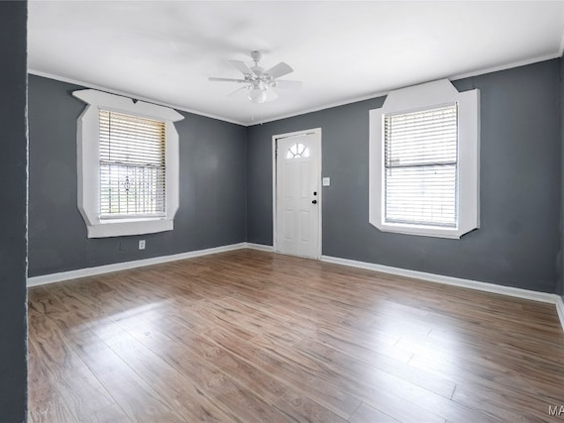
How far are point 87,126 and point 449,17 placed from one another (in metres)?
4.01

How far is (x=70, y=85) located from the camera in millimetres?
3711

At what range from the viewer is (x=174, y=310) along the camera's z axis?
2727 mm

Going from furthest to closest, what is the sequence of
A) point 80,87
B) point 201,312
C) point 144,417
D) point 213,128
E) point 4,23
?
point 213,128
point 80,87
point 201,312
point 144,417
point 4,23

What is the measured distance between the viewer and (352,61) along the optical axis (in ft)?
9.92

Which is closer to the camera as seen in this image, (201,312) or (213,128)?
(201,312)

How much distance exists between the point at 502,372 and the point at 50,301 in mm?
3738

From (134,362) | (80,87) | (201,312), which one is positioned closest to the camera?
(134,362)

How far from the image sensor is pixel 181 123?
480 centimetres

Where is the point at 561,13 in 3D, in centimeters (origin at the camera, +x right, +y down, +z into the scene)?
(211, -149, 215)

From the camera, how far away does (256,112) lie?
196 inches

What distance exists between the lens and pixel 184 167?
4.86m

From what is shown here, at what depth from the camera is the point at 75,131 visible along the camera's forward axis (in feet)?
12.3

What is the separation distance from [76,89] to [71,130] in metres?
0.50

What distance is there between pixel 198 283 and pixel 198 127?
2723 mm

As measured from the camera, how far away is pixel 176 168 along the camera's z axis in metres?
4.70

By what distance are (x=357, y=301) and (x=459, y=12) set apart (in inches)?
100

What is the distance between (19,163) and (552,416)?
2.22 m

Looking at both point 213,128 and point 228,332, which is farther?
point 213,128

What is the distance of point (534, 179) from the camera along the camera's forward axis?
114 inches

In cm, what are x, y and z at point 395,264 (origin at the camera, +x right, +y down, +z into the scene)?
(150, 69, 386)

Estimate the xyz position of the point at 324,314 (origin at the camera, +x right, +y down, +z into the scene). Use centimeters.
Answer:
(38, 90, 259)

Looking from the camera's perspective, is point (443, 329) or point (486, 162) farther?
point (486, 162)
